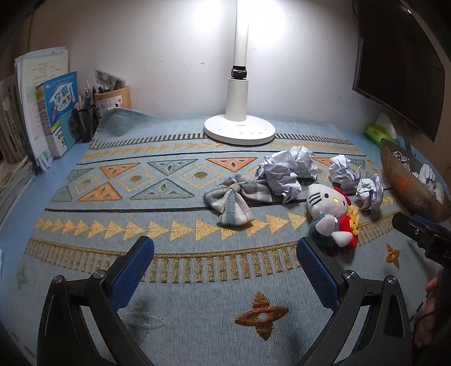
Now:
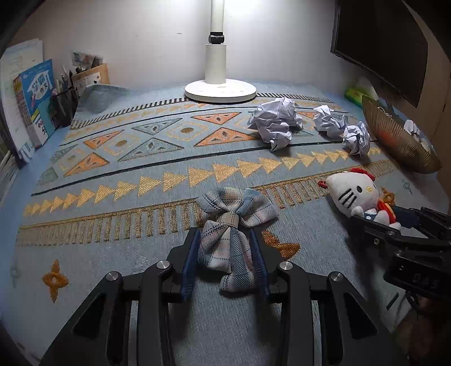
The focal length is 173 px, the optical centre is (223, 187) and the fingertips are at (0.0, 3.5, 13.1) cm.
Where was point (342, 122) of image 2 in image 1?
[357, 174]
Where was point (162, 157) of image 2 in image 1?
[173, 203]
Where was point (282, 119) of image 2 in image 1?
[291, 170]
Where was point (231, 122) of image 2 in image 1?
[245, 169]
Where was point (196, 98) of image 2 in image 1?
[214, 136]
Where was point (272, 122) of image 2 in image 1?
[284, 175]
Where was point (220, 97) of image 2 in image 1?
[238, 138]
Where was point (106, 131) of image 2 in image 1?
[123, 161]
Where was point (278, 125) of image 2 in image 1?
[289, 177]
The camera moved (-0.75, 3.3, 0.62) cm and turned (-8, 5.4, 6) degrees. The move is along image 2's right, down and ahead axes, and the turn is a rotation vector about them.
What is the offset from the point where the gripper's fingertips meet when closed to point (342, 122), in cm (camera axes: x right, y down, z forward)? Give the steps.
Same point in image 1: (357, 174)
Lens distortion: too large to triangulate
Depth ≈ 21.6 cm
Right of the camera ≈ 19.0 cm
Down from the camera ≈ -10.5 cm
From the fingertips = (right, down, depth) − fingertips = (19.0, -10.5, 21.6) − (0.0, 3.5, 13.1) = (19.0, -14.0, 8.5) cm
If I closed now, would that point be between the fingertips? no
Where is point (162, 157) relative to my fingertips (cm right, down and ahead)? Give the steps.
Same point in image 1: (173, 203)
Lens distortion: too large to triangulate
Depth ≈ 18.6 cm
Right of the camera ≈ -6.9 cm
Down from the camera ≈ -3.4 cm
From the fingertips = (right, down, depth) − fingertips = (-6.9, -3.4, 18.6) − (0.0, 3.5, 13.1) = (-6.9, -6.9, 5.5) cm
If I closed now, would that point be between the fingertips? no
